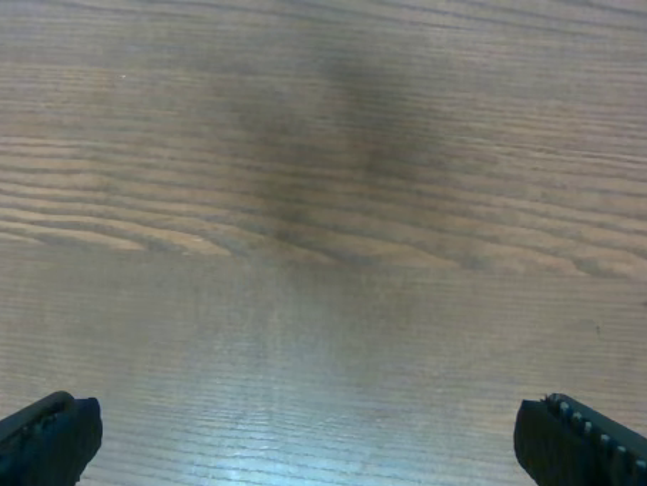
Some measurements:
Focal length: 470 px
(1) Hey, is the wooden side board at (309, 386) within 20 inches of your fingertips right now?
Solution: yes
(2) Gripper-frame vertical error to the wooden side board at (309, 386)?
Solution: 5.6 inches down
